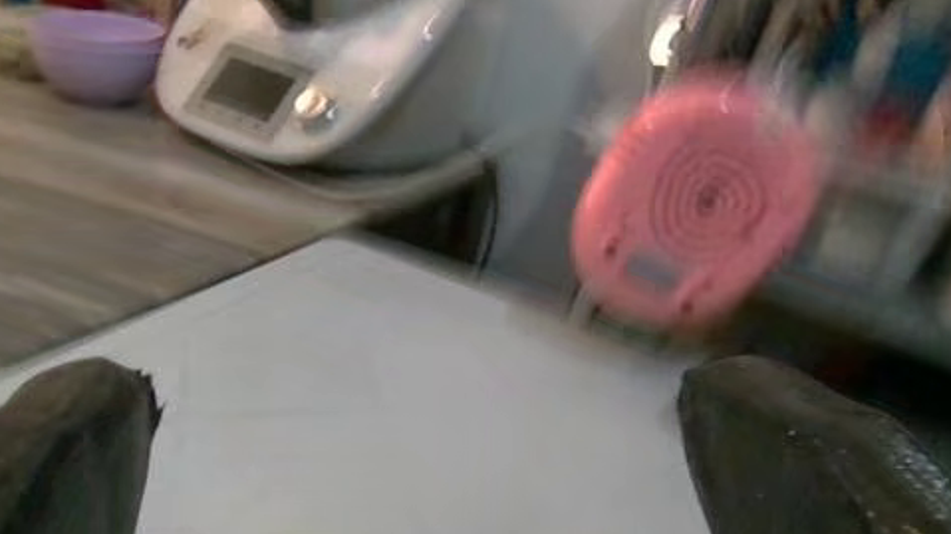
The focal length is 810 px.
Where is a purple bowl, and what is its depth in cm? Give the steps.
Location: (98, 58)
Edges: (34, 53), (157, 62)
Apparent size = sqrt((157 - 34)**2 + (62 - 53)**2) = 123 px
True size ~ 12.7 cm
Distance from the camera = focal length * true size / apparent size = 810 * 12.7 / 123 = 83.6 cm
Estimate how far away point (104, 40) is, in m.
0.837
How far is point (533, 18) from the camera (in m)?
0.911
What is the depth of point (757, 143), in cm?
47.6
